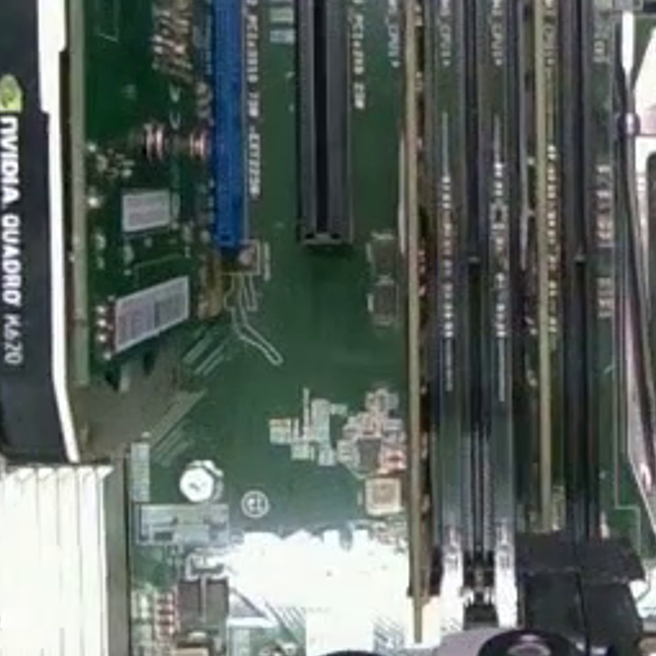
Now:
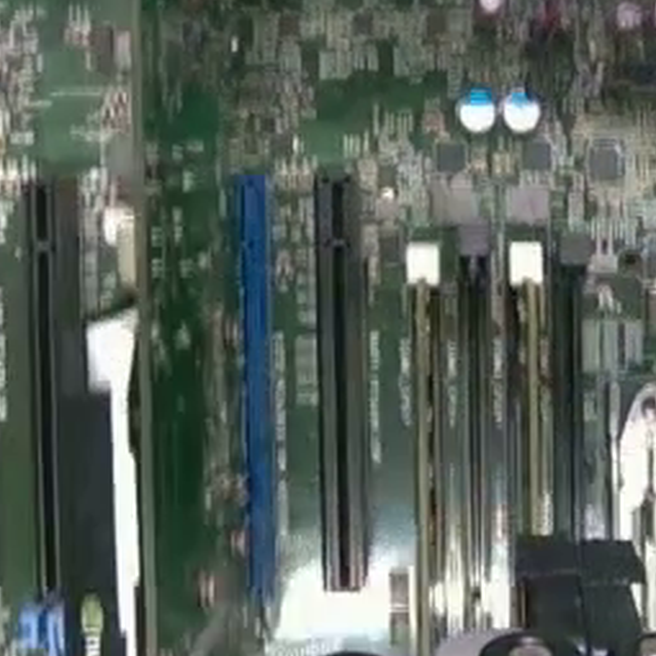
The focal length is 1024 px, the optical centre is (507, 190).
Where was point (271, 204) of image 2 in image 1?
out of view
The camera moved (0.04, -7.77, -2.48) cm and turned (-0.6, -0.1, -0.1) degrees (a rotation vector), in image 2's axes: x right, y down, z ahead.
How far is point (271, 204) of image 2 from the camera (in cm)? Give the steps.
Same point in image 1: out of view, so can't triangulate
Depth by eye ≈ 22.2 cm
